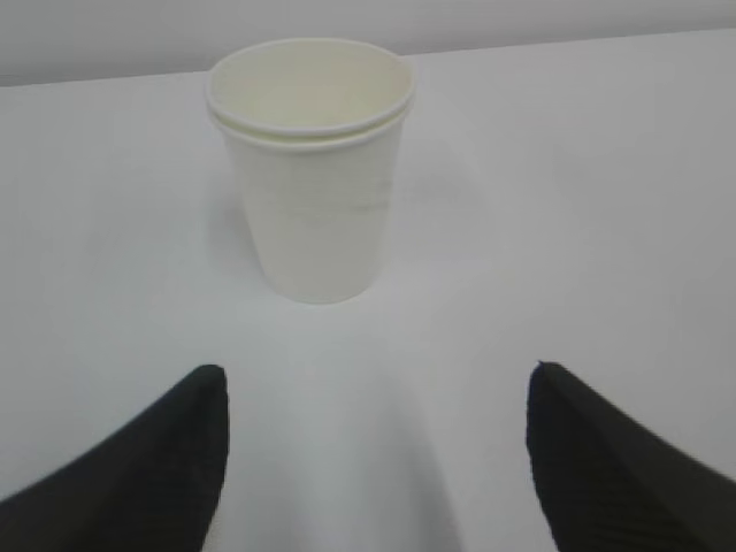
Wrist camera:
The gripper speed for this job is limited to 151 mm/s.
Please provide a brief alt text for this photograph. White cup on a pale tabletop
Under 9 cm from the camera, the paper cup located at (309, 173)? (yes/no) no
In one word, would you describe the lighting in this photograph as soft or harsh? Soft
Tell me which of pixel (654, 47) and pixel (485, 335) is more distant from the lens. pixel (654, 47)
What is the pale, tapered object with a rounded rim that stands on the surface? A paper cup
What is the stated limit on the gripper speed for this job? The gripper speed is limited to 151 mm/s.
